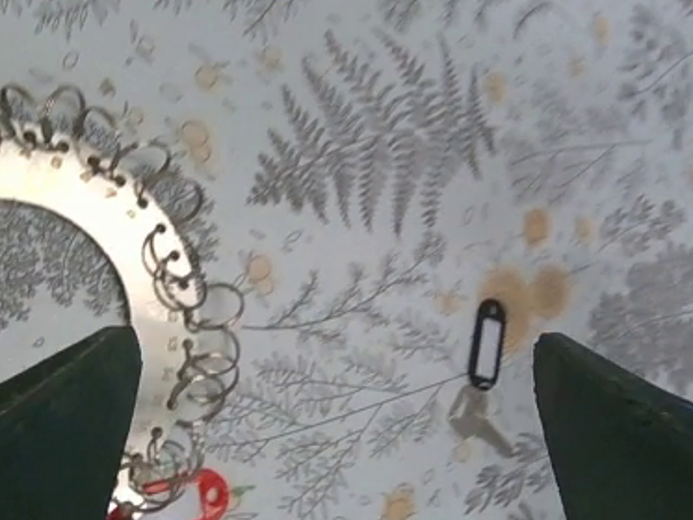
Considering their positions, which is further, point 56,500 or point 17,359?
point 17,359

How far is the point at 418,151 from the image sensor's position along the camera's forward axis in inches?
14.16

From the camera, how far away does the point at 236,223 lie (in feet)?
0.971

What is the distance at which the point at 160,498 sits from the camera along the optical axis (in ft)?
0.886

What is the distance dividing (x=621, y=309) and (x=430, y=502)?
0.633ft

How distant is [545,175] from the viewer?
0.421m

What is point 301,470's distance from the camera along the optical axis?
310 mm

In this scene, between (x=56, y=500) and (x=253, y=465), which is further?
(x=253, y=465)

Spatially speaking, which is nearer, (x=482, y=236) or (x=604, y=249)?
(x=482, y=236)

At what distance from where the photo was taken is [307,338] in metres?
0.315

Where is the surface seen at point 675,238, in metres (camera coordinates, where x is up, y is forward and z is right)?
(0.015, 0.506, 0.228)

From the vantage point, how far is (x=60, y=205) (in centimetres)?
25.1

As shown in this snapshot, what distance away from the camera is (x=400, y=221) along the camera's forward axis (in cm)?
35.1

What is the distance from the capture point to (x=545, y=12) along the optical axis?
0.427m

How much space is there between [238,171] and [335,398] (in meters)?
0.107

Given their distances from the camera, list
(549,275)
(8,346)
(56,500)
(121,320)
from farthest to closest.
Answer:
(549,275), (121,320), (8,346), (56,500)

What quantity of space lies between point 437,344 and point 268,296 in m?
0.101

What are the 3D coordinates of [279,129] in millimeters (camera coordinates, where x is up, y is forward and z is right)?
(56, 310, -28)

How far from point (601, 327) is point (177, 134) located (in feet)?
0.954

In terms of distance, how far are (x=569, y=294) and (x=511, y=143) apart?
0.318 ft

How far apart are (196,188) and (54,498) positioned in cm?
18.8

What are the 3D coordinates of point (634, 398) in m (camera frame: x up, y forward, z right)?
(-0.020, 0.105, 0.042)

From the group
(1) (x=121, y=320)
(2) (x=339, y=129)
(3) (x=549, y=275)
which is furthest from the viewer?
(3) (x=549, y=275)
